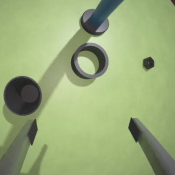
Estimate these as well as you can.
How big is the gap between the gripper tips and the nut at pixel (150, 62)?
Answer:
~41.9 cm
Where does the roll of tape at pixel (99, 56) sit laterally compared with the fingertips?
Answer:
right: 6.6 cm
distance from fingertips to the cup at pixel (22, 95)?
Answer:
~26.5 cm
Give the along-axis distance from the fingertip plane to the roll of tape at pixel (99, 56).
Answer:
~27.1 cm
